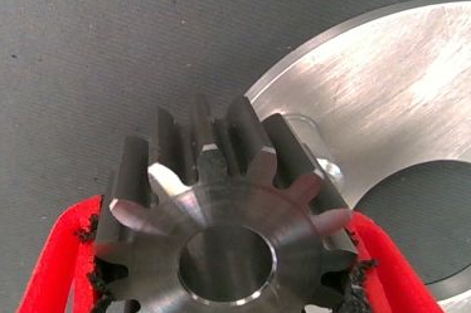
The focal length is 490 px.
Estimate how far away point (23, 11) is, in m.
0.13
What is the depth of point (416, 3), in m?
0.12
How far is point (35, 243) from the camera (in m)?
0.15
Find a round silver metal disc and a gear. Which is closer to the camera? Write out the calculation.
Round silver metal disc: at (448, 78), depth ≈ 12.4 cm
Gear: at (224, 250), depth ≈ 7.7 cm
Compare the depths: 7.7 < 12.4
Closer: gear
